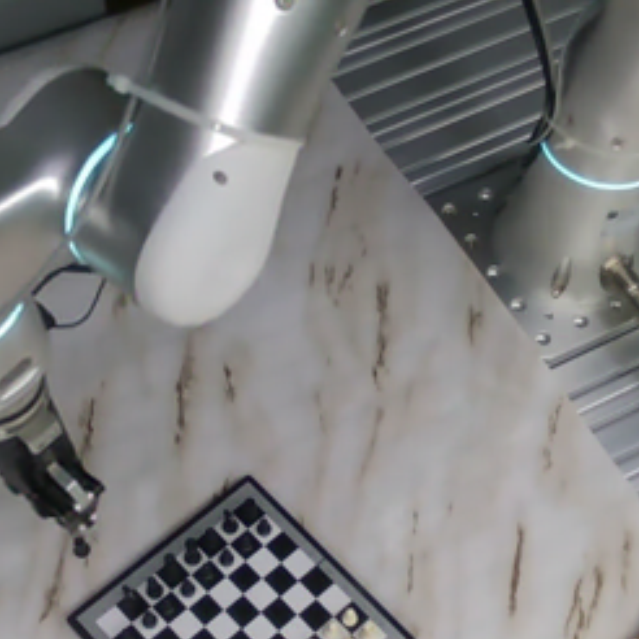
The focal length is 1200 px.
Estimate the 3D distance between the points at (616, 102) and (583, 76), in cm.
3.6
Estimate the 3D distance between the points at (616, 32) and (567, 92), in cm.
8.6
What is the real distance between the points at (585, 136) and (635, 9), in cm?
14.3
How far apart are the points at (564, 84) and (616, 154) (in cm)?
7.6
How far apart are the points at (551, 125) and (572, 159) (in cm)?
3.6
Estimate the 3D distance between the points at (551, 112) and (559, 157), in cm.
4.0
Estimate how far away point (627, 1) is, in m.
0.911
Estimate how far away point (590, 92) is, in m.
1.002
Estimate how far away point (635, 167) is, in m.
1.056
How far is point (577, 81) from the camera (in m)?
1.009
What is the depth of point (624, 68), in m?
0.964
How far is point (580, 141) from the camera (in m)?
1.046
